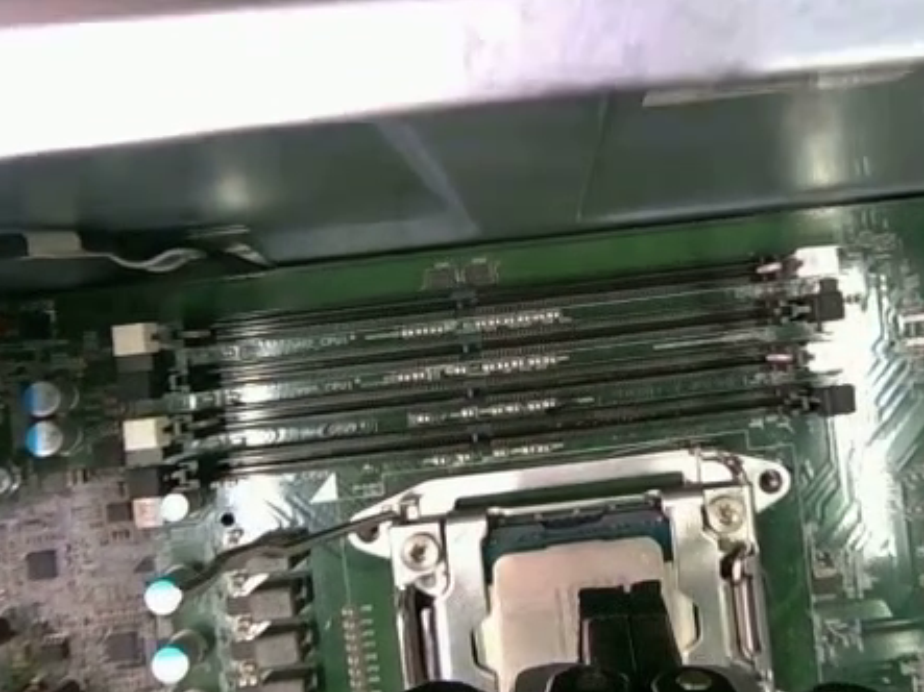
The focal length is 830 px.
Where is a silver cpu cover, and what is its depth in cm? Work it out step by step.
Pixel: (493, 551)
Endpoints: (394, 580), (759, 571)
Apparent span = sqrt((759 - 394)^2 + (580 - 571)^2) = 365 px
Real span ≈ 8.3 cm
Distance from the camera = focal length * real span / apparent span = 830 * 8.3 / 365 = 18.9 cm
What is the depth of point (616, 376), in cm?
19.2
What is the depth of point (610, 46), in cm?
4.6
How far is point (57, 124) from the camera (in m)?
0.045
